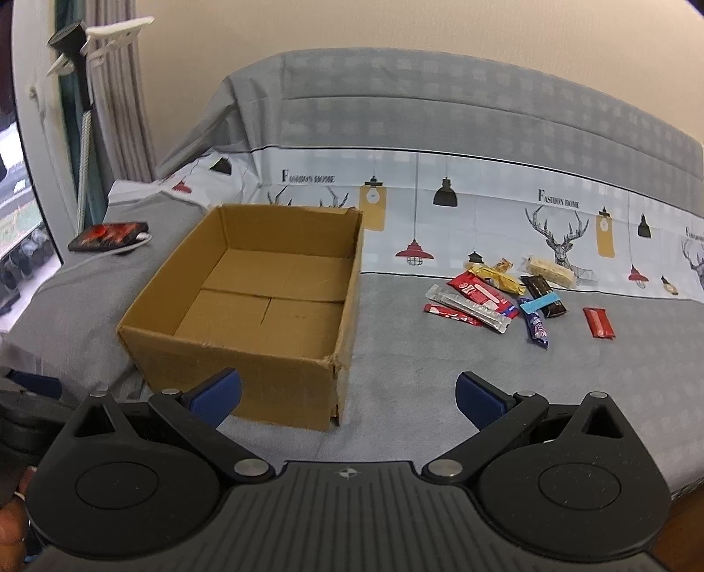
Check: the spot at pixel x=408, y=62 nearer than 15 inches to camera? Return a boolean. False
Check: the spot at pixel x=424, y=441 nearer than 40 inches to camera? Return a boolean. True
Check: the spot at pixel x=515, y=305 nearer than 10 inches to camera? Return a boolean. False
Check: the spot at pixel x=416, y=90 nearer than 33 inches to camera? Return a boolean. True
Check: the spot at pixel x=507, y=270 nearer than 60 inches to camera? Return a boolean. True
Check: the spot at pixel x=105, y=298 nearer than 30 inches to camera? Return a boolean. True
